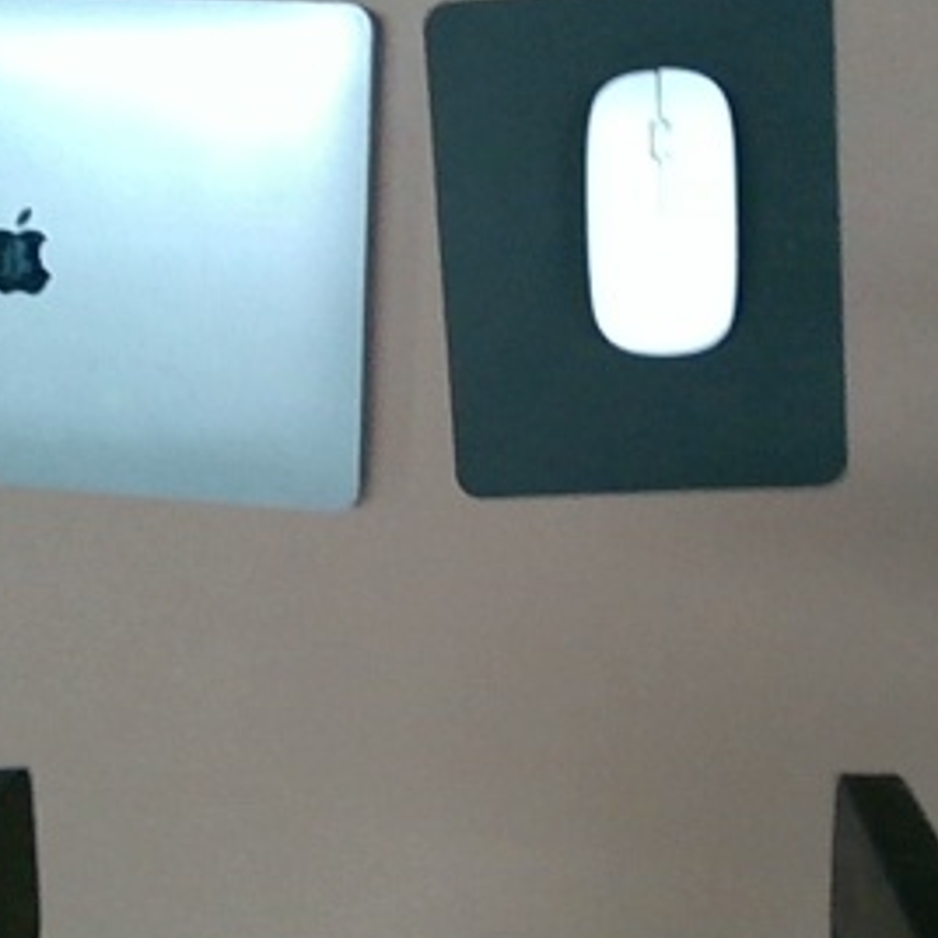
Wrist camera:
<question>Photographed from the same distance, which would take up more pixels in the image, the white mouse or the silver laptop?
[A] the silver laptop
[B] the white mouse</question>
<answer>A</answer>
<question>If the white mouse tows the silver laptop behind it, which way is the pair heading in the image, left or right?
[A] left
[B] right</question>
<answer>B</answer>
<question>If the silver laptop tows the white mouse behind it, which way is the pair heading in the image, right or left?
[A] left
[B] right</question>
<answer>A</answer>
<question>If I'm setting the white mouse down, will it need more room than the silver laptop?
[A] no
[B] yes</question>
<answer>A</answer>
